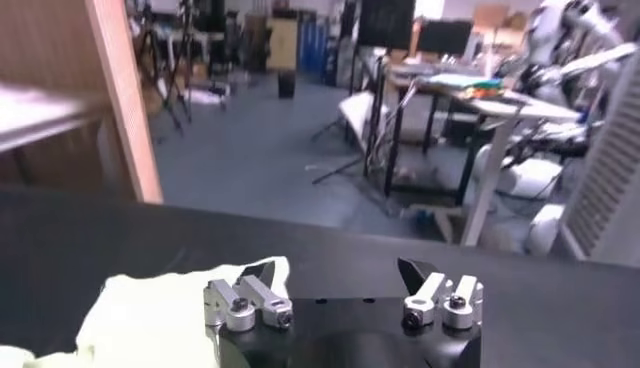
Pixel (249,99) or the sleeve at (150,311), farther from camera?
pixel (249,99)

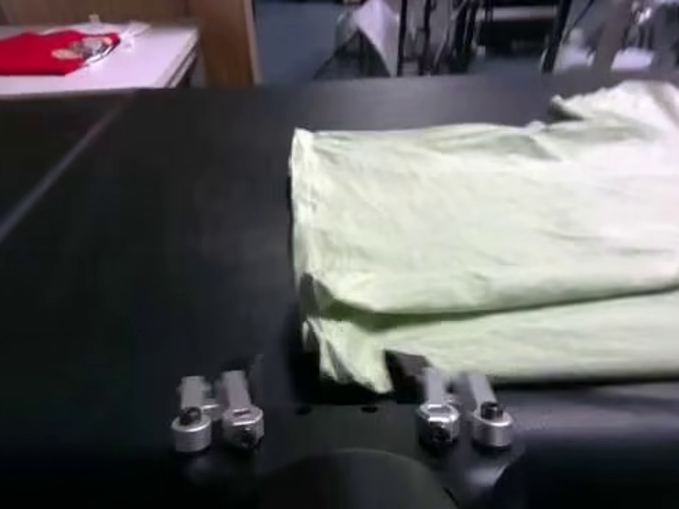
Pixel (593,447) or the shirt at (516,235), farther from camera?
shirt at (516,235)

